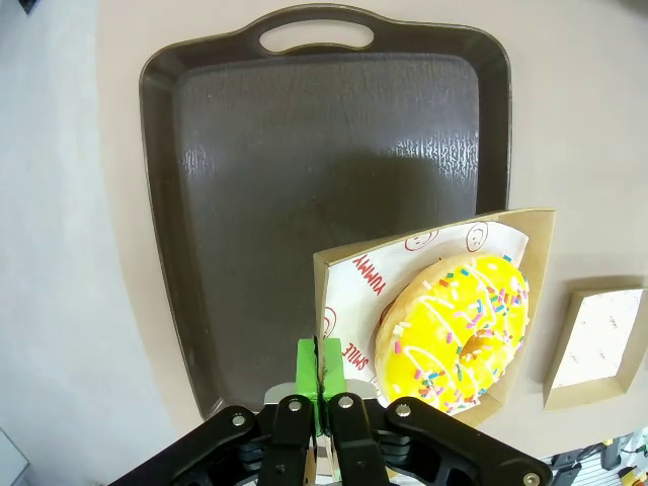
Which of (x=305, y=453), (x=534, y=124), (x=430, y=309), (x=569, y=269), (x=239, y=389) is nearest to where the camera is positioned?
(x=305, y=453)

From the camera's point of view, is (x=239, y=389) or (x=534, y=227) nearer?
(x=534, y=227)

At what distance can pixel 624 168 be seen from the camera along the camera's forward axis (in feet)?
0.845

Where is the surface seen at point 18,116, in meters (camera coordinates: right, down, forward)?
(-0.361, -0.156, 0.305)

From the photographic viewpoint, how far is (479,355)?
155mm

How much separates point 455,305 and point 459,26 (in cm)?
20.3

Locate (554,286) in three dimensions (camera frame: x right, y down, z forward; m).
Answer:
(0.221, 0.036, 0.302)

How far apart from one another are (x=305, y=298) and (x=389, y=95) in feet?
0.607

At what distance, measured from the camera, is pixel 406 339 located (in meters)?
0.142

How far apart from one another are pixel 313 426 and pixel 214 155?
9.70 inches

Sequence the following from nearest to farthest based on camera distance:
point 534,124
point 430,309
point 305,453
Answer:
point 305,453, point 430,309, point 534,124

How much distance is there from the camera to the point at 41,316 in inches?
20.08

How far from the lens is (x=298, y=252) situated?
0.310 meters

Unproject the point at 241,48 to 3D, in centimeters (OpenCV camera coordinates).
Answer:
(-6.3, -15.3, 24.8)

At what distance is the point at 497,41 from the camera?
0.216 metres

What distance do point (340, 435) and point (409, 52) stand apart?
0.859 ft

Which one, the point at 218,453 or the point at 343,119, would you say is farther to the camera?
the point at 343,119

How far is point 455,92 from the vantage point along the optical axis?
0.255 metres

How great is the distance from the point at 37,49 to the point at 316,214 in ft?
1.224

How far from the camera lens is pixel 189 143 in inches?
11.31

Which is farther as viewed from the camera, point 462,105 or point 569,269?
point 569,269

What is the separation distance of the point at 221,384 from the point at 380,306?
0.934 feet

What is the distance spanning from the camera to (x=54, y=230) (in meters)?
0.391
